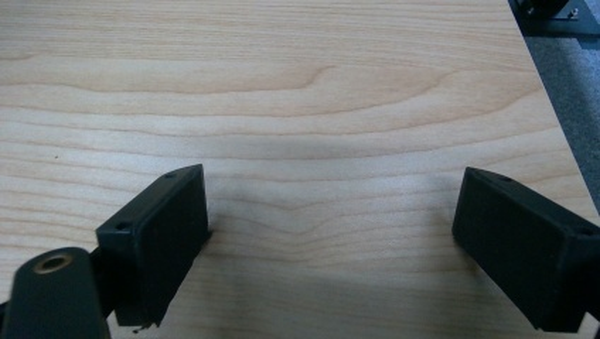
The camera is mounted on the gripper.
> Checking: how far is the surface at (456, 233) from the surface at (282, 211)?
Approx. 56 mm
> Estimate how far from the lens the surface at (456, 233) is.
Approx. 98 mm
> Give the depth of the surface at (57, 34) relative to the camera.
Approx. 145 mm
